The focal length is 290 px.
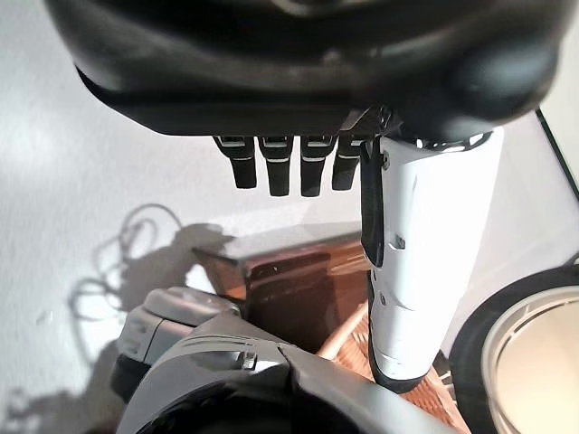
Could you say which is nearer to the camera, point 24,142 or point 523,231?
point 24,142

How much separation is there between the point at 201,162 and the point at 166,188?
0.090m

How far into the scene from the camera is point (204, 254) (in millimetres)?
600

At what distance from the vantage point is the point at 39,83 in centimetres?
52.6

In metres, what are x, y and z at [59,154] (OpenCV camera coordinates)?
(-0.423, -0.105, 0.524)

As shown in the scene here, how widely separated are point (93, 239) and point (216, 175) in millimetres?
251

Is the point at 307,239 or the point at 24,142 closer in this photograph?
the point at 24,142

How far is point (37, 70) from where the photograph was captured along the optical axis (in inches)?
20.79

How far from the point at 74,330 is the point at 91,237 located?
158mm

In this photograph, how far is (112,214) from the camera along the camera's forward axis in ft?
1.784

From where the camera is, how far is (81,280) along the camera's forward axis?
51.2 centimetres

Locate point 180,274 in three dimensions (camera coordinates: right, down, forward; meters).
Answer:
(-0.228, 0.119, 0.576)

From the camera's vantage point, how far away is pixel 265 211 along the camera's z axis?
2.187 ft

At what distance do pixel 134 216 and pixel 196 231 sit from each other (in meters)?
0.116

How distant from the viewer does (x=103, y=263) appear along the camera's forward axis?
0.528 meters

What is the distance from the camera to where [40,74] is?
1.736 ft

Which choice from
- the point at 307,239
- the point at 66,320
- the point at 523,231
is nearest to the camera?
the point at 66,320

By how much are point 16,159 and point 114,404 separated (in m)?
0.451

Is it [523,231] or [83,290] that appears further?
[523,231]

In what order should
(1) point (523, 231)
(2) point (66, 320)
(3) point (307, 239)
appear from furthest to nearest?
1. (1) point (523, 231)
2. (3) point (307, 239)
3. (2) point (66, 320)

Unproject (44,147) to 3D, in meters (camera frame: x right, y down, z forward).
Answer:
(-0.442, -0.115, 0.516)

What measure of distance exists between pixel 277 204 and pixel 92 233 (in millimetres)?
358

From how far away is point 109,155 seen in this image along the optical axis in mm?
556
